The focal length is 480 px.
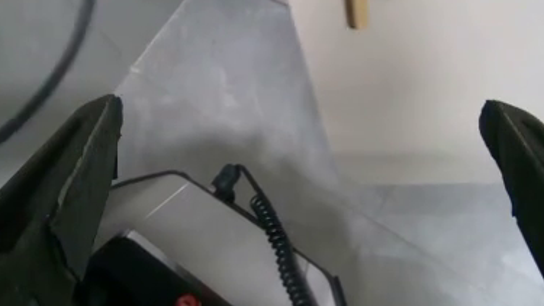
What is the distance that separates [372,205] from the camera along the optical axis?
782 mm

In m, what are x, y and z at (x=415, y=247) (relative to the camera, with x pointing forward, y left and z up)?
(0.751, -0.222, -0.145)

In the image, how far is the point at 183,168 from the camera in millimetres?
873

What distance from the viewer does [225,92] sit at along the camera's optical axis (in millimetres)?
891

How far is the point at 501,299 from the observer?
708 millimetres

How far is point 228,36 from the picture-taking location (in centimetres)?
91.9

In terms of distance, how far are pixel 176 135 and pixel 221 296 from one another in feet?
1.28

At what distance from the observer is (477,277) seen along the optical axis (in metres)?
0.72

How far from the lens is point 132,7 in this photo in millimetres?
862

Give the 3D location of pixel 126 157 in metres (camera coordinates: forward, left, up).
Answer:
(0.904, 0.277, -0.007)

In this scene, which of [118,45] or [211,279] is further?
[118,45]

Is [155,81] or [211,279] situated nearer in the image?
[211,279]

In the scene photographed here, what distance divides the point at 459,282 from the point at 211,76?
0.56 m

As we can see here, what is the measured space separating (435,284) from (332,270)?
156 millimetres

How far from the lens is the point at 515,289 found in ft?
2.32

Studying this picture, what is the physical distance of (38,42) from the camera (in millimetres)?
746

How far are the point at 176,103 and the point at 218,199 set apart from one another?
0.33 meters

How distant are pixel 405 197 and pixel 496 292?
18.6 cm

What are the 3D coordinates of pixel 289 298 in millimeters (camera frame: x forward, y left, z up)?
(596, -21, -177)

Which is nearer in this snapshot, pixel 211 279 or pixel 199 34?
pixel 211 279

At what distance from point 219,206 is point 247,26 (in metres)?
0.43
